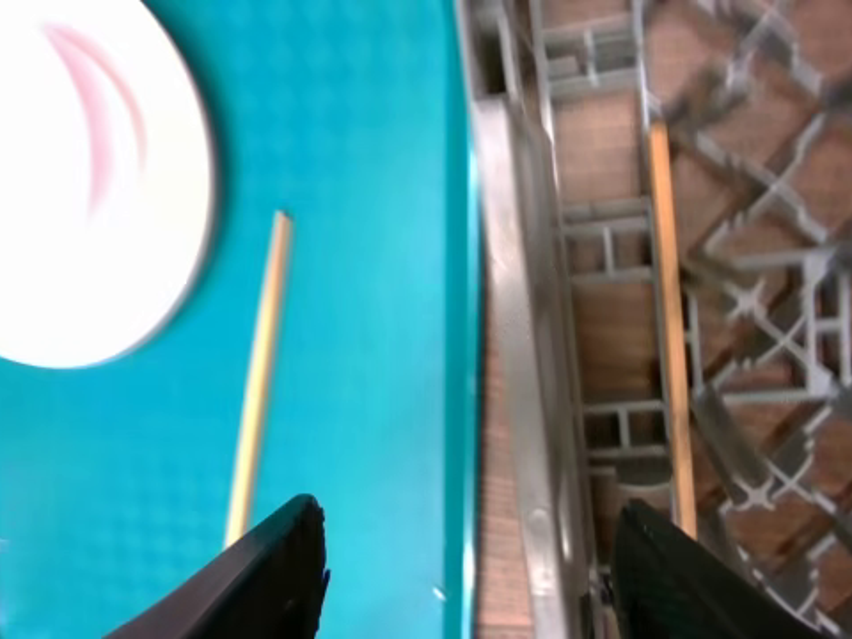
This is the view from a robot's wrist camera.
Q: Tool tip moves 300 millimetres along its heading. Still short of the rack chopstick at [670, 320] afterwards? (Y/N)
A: N
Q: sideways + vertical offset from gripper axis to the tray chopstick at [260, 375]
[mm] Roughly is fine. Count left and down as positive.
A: 97, 66
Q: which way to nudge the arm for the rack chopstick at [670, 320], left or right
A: right
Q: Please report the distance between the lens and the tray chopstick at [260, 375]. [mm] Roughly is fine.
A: 270
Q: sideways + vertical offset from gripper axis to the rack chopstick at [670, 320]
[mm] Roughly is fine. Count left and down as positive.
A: -78, 22
